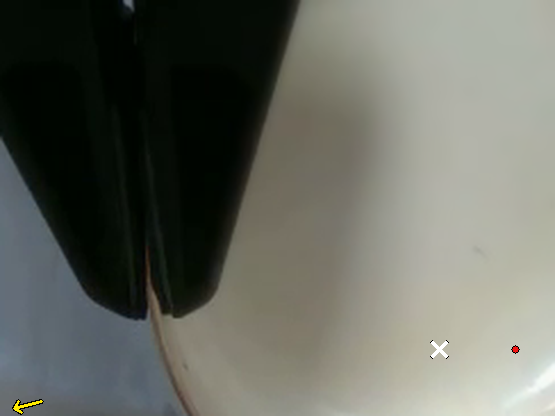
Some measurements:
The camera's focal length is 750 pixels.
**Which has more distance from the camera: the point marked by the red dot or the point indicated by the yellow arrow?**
The point indicated by the yellow arrow

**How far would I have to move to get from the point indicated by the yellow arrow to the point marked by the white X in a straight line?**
About 54.4 centimeters

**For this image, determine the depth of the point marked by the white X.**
About 17.0 centimeters

